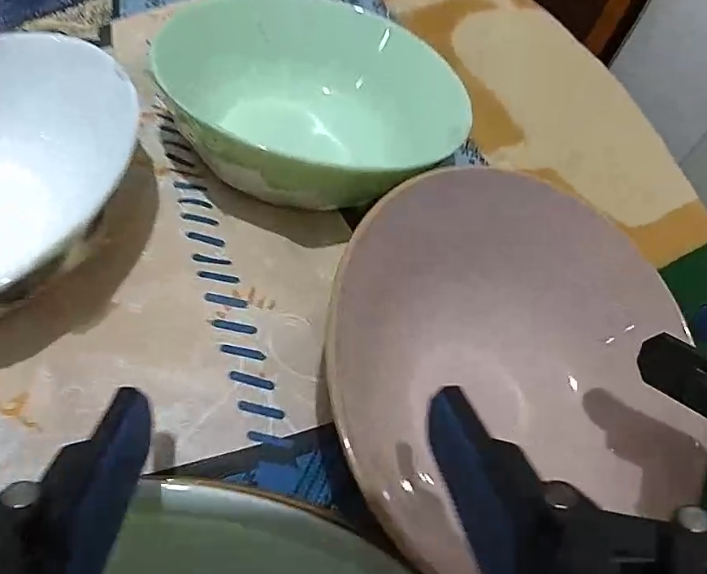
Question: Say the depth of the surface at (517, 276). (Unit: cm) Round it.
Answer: It's about 19 cm away.

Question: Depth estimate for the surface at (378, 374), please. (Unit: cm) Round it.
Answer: I'd say 16 cm.

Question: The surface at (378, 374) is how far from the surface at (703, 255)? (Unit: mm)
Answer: 236 mm

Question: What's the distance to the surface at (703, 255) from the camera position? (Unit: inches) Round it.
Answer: 10 in.

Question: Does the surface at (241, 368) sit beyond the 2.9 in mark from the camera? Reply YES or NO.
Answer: YES

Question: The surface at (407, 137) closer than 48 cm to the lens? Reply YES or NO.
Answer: YES

